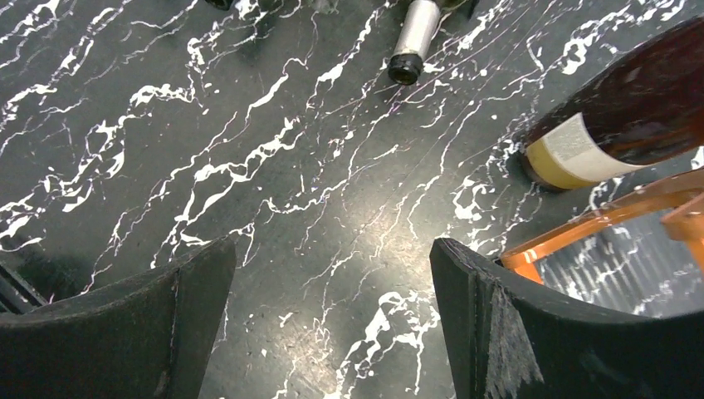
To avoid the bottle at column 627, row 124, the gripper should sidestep left.
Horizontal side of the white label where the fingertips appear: left
